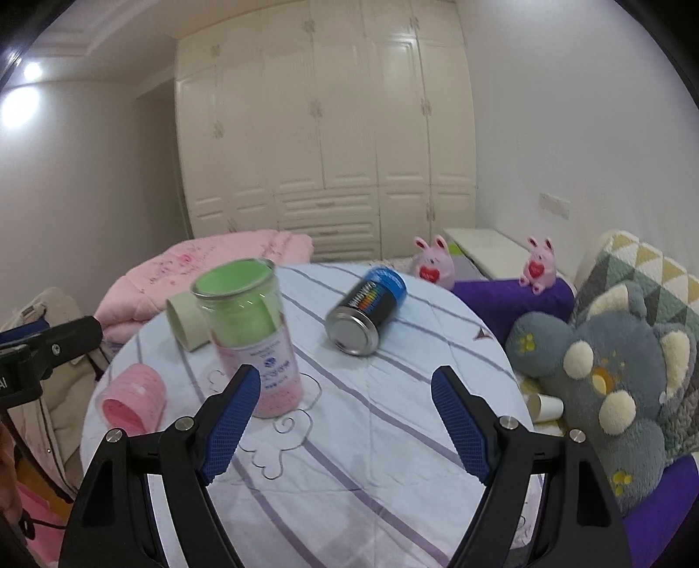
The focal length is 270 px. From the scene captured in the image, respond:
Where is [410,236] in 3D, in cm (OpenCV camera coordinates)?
(51.4, -50.1, 203.3)

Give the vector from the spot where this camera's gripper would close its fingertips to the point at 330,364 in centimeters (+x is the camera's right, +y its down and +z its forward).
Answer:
(-1.6, 3.3, 16.0)

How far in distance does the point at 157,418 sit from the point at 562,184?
4.889 feet

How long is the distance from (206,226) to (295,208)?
2.647 ft

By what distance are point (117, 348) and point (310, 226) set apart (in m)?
1.583

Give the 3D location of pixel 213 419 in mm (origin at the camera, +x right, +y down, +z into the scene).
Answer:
(-43, 39, 74)

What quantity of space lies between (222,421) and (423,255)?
67.0cm

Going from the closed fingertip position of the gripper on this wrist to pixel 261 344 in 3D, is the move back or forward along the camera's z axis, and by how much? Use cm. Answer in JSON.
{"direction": "forward", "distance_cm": 6.3}

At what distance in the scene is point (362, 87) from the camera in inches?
59.20

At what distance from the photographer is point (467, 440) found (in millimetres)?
74

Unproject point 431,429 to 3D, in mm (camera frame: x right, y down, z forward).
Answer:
(73, 108, 199)

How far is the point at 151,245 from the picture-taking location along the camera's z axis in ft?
8.347

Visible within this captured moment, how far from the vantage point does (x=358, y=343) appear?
0.934 ft

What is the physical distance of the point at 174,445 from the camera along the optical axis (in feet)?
0.193

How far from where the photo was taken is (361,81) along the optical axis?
1.478 m

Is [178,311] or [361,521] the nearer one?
[361,521]

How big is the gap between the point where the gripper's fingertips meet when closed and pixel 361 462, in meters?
0.103

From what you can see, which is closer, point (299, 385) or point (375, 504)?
point (375, 504)

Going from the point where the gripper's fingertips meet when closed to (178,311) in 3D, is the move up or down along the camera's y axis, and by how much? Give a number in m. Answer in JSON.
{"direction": "up", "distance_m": 0.022}

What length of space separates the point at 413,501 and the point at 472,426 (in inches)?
4.84

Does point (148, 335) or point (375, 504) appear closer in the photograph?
point (375, 504)

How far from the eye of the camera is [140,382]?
197 mm

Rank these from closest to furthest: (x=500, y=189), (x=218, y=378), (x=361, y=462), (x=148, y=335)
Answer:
(x=361, y=462) → (x=218, y=378) → (x=148, y=335) → (x=500, y=189)

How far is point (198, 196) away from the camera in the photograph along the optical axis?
1910 millimetres

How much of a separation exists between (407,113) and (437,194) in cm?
66.7

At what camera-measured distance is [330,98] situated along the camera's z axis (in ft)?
5.093

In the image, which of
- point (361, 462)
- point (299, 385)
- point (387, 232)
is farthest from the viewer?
point (387, 232)
